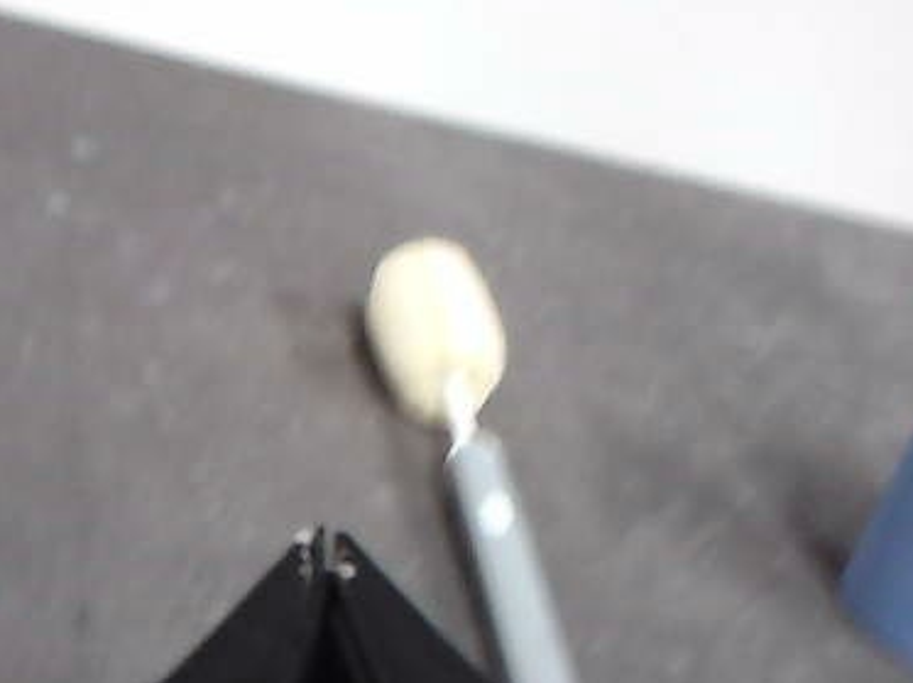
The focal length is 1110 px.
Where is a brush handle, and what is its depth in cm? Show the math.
Location: (527, 627)
Endpoints: (486, 608), (547, 588)
Size in pixels = sqrt((547 - 486)^2 + (608 - 588)^2) = 64 px
Actual size: about 2.2 cm
Distance from the camera = focal length * actual size / size in pixels = 1110 * 2.2 / 64 = 38.2 cm
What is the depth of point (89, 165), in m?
0.577
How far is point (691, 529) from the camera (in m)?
0.465
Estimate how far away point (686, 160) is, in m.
0.905
